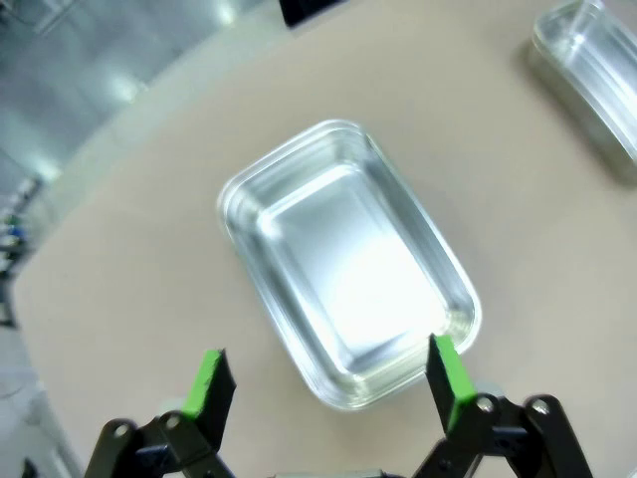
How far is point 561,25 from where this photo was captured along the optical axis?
0.274 metres

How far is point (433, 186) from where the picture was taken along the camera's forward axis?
0.299 metres

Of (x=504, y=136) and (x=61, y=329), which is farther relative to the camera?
(x=61, y=329)

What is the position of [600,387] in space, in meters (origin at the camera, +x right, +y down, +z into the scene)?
(0.265, 0.135, 0.245)

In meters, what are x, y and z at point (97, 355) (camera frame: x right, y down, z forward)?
(-0.235, 0.117, 0.321)

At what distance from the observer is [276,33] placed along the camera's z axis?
1.425m

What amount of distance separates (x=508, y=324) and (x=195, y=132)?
345 mm

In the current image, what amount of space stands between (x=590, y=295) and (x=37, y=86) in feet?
7.959

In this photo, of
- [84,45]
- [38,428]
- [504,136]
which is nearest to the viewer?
[504,136]

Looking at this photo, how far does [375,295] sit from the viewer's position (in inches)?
11.50

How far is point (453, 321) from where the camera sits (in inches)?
10.52

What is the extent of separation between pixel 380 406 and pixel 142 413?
231mm

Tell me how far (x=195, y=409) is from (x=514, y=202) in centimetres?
29.5

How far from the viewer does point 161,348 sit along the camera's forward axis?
31.2cm

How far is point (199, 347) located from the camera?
1.005 feet

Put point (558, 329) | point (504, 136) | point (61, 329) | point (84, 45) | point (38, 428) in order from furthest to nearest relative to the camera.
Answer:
point (84, 45) > point (38, 428) > point (61, 329) > point (504, 136) > point (558, 329)

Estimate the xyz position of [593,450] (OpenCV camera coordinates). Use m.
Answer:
(0.267, 0.200, 0.234)

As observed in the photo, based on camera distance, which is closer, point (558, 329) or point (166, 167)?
point (558, 329)

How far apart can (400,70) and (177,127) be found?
235mm

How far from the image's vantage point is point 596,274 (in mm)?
263

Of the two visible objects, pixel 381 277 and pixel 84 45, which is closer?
pixel 381 277

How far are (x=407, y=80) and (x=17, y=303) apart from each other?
53.7 centimetres

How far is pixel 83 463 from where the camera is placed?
303mm
